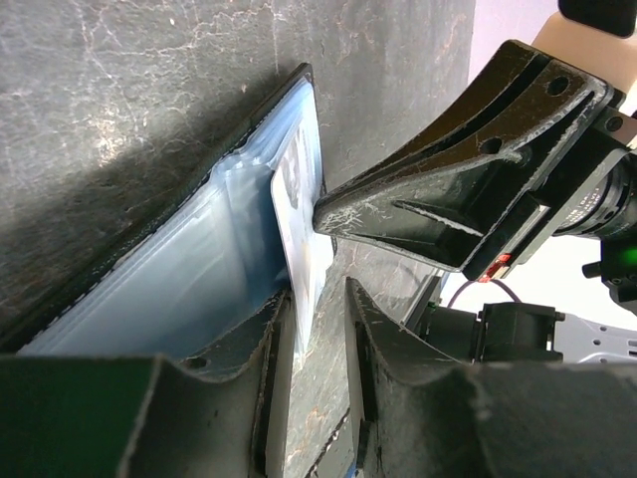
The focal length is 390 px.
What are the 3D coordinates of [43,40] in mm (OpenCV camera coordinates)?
(-57, -41, 79)

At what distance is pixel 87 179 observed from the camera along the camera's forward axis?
0.090 metres

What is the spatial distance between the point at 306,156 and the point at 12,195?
10.3 centimetres

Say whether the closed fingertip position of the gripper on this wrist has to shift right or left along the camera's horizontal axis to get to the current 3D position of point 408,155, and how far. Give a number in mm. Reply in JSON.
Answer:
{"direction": "right", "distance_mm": 40}

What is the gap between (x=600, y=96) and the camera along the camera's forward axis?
14.9cm

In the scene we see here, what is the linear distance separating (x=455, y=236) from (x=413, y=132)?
0.604 ft

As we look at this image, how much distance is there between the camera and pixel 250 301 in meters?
0.143

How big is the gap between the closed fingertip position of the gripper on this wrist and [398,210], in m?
0.057

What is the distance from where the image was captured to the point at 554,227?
18.1cm

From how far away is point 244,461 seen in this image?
5.9cm

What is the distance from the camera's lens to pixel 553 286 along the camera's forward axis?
69.8cm

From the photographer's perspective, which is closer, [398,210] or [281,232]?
[281,232]

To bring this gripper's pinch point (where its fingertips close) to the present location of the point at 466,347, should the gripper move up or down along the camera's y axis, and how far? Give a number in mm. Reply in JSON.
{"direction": "down", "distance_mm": 101}

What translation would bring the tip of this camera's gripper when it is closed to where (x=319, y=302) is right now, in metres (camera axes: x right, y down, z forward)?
(-0.001, 0.015, 0.070)

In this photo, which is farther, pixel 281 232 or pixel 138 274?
pixel 281 232

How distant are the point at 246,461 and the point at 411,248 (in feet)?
0.473

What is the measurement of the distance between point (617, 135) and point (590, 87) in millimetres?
23

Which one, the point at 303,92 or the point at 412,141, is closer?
the point at 303,92

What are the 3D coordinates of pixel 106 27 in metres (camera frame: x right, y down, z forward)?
(-0.051, -0.049, 0.090)

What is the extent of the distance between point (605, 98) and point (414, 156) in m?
0.076

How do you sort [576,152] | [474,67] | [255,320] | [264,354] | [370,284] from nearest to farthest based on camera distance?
[264,354], [255,320], [576,152], [370,284], [474,67]

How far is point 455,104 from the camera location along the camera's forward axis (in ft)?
0.595

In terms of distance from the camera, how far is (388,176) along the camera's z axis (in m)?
0.170

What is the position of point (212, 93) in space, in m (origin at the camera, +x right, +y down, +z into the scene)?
(-0.035, -0.046, 0.123)

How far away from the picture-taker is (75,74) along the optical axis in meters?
0.085

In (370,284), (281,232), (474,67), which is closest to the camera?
(281,232)

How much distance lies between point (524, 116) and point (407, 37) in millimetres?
177
